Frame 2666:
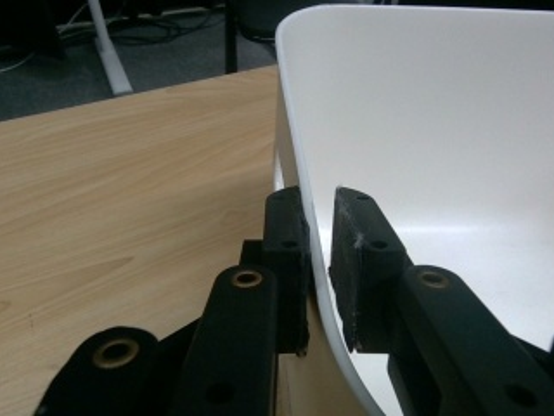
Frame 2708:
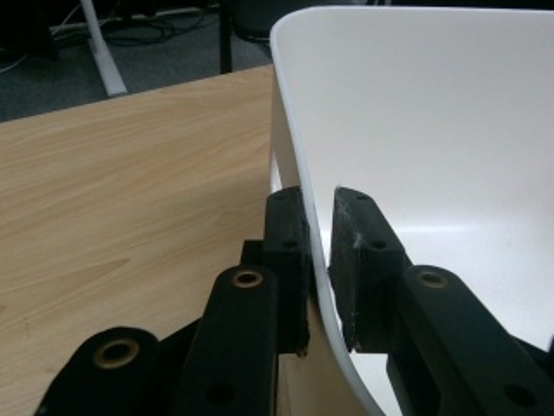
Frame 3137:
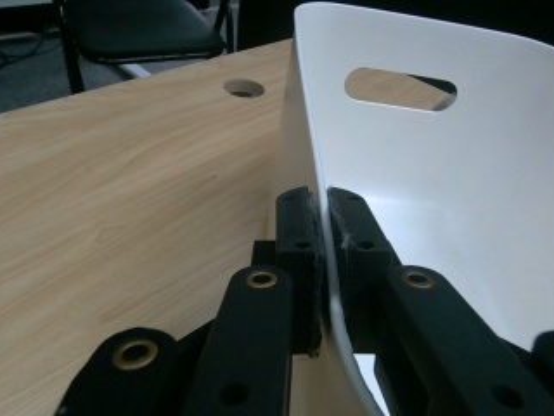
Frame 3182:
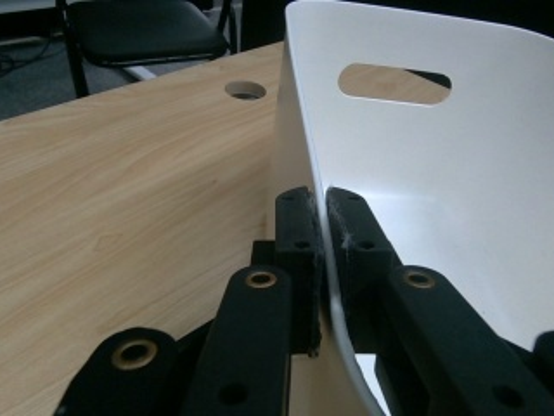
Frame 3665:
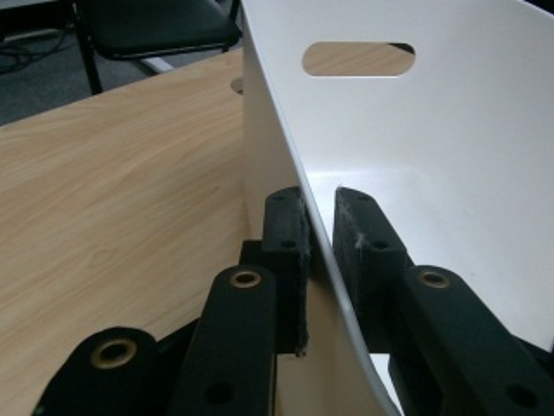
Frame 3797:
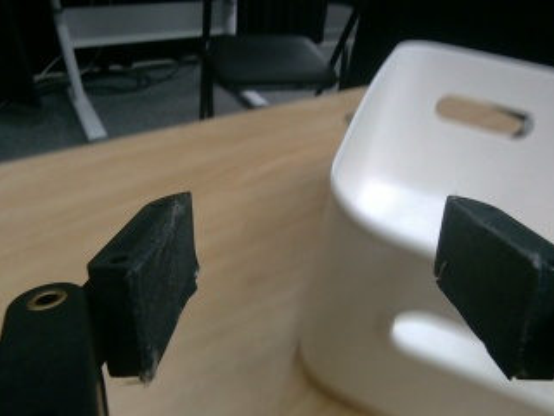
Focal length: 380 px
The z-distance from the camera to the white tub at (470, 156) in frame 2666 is 24.3cm.
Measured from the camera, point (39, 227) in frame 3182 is 26.4cm away.
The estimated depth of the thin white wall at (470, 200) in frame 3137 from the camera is 29.5cm.
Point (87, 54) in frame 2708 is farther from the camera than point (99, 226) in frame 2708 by 139.0cm.
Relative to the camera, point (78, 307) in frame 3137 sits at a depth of 22.2cm.
